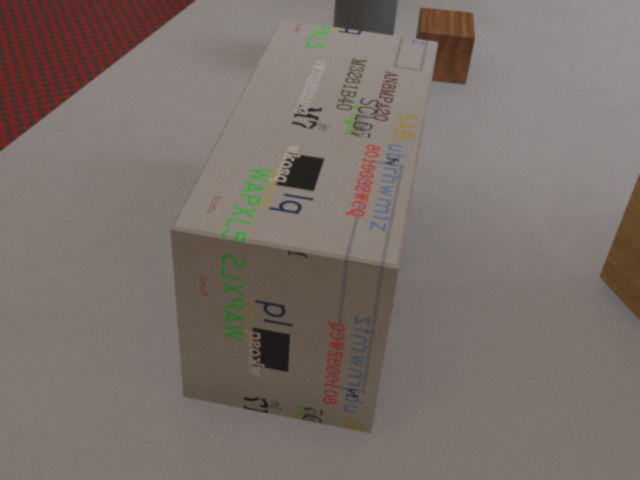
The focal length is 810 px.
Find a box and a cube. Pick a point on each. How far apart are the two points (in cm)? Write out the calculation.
Box: at (303, 227), depth ≈ 21.8 cm
Cube: at (450, 41), depth ≈ 41.1 cm
Difference in the image plane ≈ 12.0 cm
Depth difference = 41.1 − 21.8 = 19.3 cm
Total distance = √(difference in the image plane² + depth difference²) = √(12.0² + 19.3²) = 22.7 cm
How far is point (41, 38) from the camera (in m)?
2.36
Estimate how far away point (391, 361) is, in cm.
27.8
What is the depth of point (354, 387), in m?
0.24
